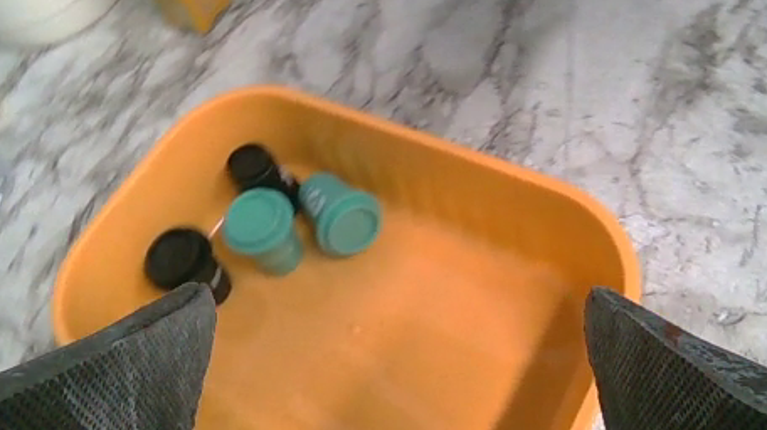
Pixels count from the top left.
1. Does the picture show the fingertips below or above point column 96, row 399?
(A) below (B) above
(B)
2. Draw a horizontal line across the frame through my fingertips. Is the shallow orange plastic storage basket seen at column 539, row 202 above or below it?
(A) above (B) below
(A)
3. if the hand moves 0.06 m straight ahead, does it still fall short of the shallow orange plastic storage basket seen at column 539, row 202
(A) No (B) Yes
(B)
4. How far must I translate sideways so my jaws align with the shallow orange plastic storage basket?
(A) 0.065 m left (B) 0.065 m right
(B)
